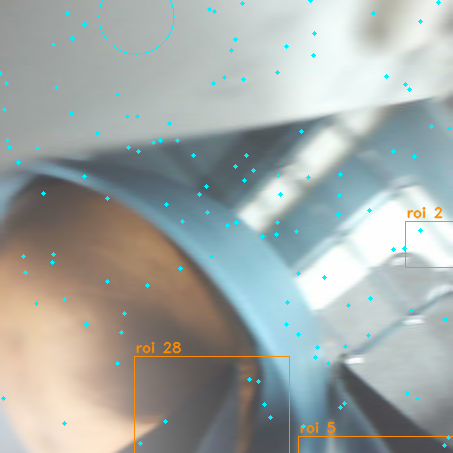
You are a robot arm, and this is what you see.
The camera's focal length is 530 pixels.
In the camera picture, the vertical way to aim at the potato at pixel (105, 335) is up.
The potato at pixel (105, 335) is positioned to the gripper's left.
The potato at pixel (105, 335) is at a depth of 5 inches.
